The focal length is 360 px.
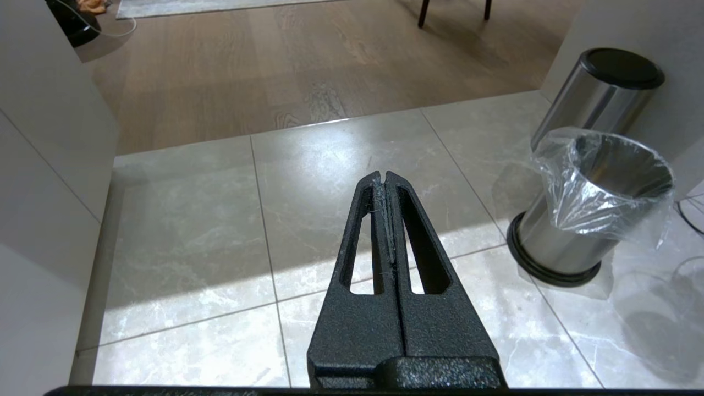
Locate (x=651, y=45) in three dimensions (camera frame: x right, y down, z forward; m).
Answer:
(0.826, -0.444, 0.978)

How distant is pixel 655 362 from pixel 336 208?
0.81 m

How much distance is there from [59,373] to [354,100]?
1157 mm

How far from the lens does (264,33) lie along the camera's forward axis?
5.737 ft

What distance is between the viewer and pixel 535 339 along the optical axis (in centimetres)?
79.2

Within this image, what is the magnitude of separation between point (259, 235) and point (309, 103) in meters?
0.64

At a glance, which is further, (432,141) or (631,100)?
(432,141)

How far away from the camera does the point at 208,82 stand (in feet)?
4.75

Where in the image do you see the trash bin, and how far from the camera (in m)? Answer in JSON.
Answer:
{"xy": [582, 209], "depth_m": 0.664}

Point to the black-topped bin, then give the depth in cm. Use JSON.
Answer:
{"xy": [600, 94], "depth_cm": 92.3}

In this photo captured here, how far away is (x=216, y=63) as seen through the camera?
1.55 m

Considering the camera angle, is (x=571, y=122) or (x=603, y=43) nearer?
(x=571, y=122)

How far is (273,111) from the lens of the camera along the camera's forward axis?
132.5cm

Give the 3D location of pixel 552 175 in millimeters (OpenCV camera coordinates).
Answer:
(404, -62, 719)

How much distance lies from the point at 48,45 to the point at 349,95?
2.998 ft

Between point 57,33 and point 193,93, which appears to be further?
point 193,93

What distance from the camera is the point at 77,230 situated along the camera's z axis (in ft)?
2.42

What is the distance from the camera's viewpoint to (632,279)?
889 mm

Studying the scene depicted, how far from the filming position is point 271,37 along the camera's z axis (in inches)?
67.84
